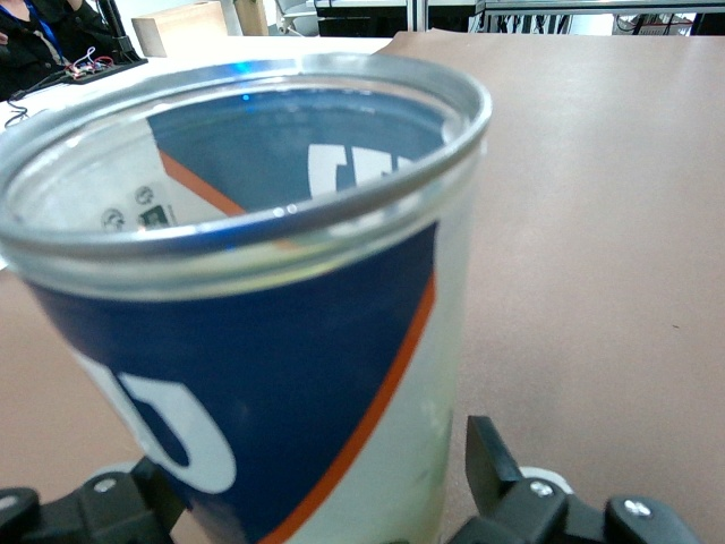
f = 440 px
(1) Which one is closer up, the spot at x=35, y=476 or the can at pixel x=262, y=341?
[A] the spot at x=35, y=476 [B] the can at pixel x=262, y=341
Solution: [B]
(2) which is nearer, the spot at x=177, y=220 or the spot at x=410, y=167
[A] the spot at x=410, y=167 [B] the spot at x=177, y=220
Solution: [A]
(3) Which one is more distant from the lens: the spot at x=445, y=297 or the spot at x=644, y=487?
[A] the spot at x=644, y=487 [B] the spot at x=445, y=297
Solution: [A]
